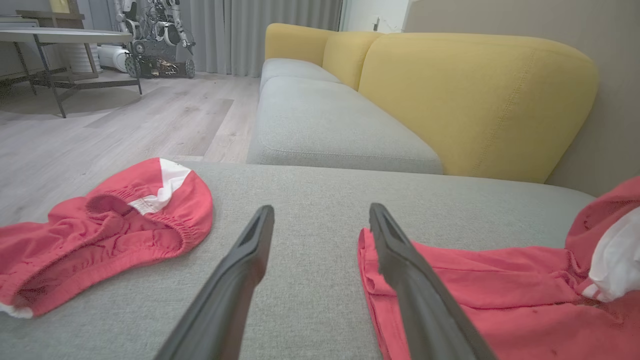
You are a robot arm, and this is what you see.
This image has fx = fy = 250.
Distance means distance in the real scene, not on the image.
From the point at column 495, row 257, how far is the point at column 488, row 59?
63.7 centimeters.
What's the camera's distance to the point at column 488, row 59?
64.8 centimeters.
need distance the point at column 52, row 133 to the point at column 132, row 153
53.8 centimeters.
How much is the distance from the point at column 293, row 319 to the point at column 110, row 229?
18.9 centimeters.
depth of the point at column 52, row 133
122.7 centimeters.
